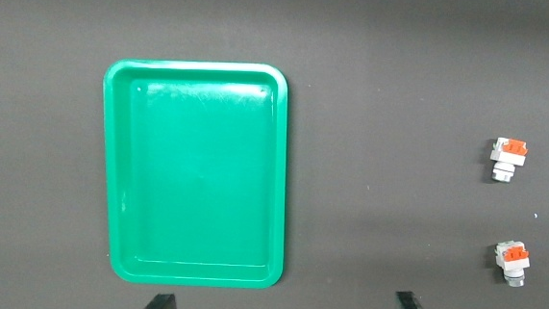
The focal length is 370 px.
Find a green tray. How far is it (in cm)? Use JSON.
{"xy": [197, 172], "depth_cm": 57.0}
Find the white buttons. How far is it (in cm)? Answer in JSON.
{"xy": [508, 158], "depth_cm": 53.4}
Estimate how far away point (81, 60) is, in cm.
55.3
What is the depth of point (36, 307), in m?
0.609
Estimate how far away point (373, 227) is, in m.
0.579
